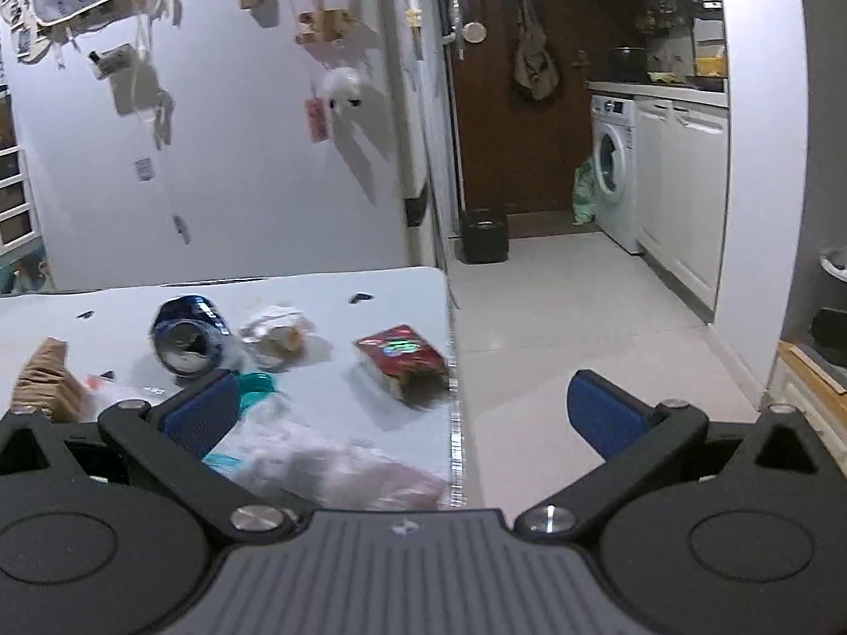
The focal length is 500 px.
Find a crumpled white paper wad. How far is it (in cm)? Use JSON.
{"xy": [279, 329], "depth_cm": 45.8}
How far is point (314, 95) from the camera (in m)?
1.07
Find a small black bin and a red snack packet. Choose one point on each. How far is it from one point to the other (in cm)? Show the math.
Small black bin: at (482, 233), depth ≈ 259.9 cm
Red snack packet: at (405, 359), depth ≈ 39.8 cm
Offset in the image plane ≈ 46.6 cm
Depth offset = 259.9 - 39.8 = 220.1 cm
Straight-line distance = √(offset in the image plane² + depth offset²) = √(46.6² + 220.1²) = 225.0 cm
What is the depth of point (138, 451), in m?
0.08
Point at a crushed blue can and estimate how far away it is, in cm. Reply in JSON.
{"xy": [192, 332], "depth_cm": 44.2}
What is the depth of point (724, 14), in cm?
120.6
